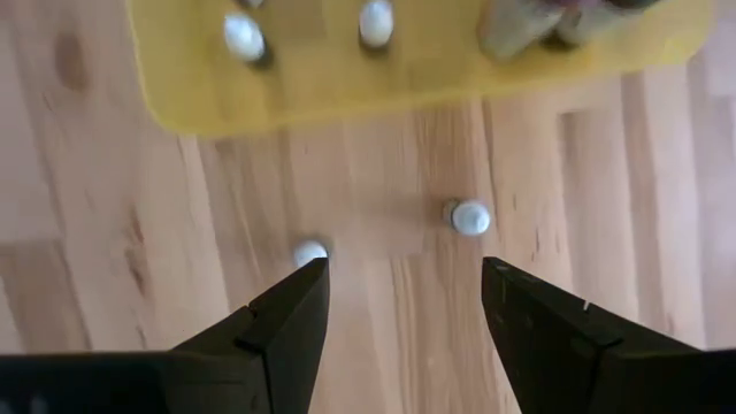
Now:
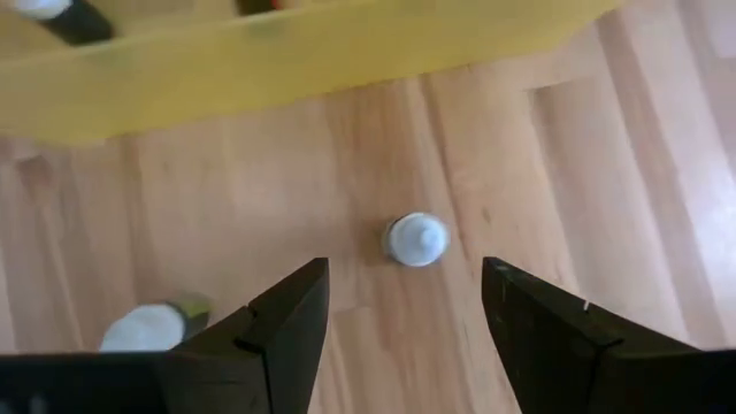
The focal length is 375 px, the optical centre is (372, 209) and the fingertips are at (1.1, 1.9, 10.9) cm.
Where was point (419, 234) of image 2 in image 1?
[474, 219]
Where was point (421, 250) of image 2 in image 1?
[472, 226]
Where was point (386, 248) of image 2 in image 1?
[445, 216]
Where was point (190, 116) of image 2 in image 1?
[325, 121]
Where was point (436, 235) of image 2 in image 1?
[484, 221]
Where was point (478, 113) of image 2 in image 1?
[519, 128]
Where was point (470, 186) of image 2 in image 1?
[506, 179]
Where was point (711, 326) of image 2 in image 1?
[654, 292]
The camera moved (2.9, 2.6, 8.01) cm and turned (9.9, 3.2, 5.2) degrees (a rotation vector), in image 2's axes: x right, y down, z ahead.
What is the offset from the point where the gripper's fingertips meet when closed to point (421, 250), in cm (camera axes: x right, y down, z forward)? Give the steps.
In image 1: (472, 226)
Lens distortion: small
Corrected for the turn = (472, 226) rotated by (-9.9, -3.2, -5.2) degrees = (456, 283)
Parallax in x = 456 - 421 = 35 px
Pixels from centre = 456 - 372 = 84 px
Depth = (focal length * move right - pixels from centre * move ahead) / parallax = (375 * 2.9 - 84 * 8.01) / 35 = (1087.5 - 672.84) / 35 = 414.66 / 35 = 11.8 cm
Right of the camera = (x - centre x) * depth / focal length = (421 - 372) * 11.8 / 375 = 1.5 cm
Down from the camera = (y - centre y) * depth / focal length = (250 - 209) * 11.8 / 375 = 1.3 cm
Offset = (right, down, depth) - fingertips = (1.5, 1.3, 11.8) - (1.1, 1.9, 10.9) = (0.4, -0.6, 0.9) cm
Between the fingers? maybe
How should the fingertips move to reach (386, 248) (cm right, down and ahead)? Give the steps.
In image 1: (445, 216)
Lens distortion: small
Corrected for the turn = (445, 216) rotated by (-9.9, -3.2, -5.2) degrees = (428, 275)
Parallax in x = 428 - 386 = 42 px
Pixels from centre = 428 - 372 = 56 px
Depth = (focal length * move right - pixels from centre * move ahead) / parallax = (375 * 2.9 - 56 * 8.01) / 42 = (1087.5 - 448.56) / 42 = 638.94 / 42 = 15.2 cm
Right of the camera = (x - centre x) * depth / focal length = (386 - 372) * 15.2 / 375 = 0.6 cm
Down from the camera = (y - centre y) * depth / focal length = (248 - 209) * 15.2 / 375 = 1.6 cm
Offset = (right, down, depth) - fingertips = (0.6, 1.6, 15.2) - (1.1, 1.9, 10.9) = (-0.5, -0.3, 4.3) cm
Between the fingers? no
